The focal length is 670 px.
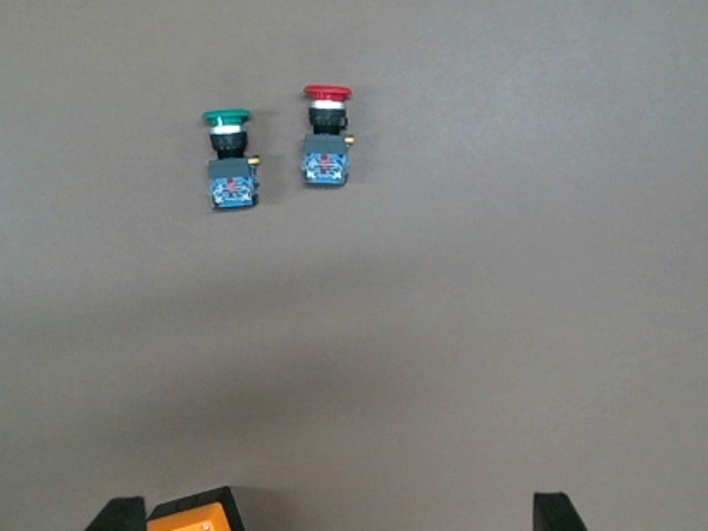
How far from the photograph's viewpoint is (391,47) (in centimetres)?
53.8

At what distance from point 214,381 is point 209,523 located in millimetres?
115

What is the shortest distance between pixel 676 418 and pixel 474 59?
35.1 centimetres

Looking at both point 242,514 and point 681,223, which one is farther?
point 242,514

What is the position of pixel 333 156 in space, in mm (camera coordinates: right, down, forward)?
(-16, -86, 527)

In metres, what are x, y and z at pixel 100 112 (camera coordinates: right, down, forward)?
(-0.209, -0.126, 0.559)

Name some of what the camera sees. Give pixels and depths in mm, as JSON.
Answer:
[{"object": "red button", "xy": [326, 133], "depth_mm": 532}, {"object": "green-capped button", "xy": [228, 159], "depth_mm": 533}]

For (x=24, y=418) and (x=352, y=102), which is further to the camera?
(x=24, y=418)

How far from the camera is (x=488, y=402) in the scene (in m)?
0.57

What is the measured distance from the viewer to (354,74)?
54.3 centimetres

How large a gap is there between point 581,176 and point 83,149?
41.4cm

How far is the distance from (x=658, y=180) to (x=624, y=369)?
0.534 ft

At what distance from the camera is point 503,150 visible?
0.54m

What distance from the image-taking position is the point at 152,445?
0.59m

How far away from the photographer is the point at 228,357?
580 mm

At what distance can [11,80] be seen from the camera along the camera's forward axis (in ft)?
1.83

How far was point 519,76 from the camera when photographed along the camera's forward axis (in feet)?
1.75
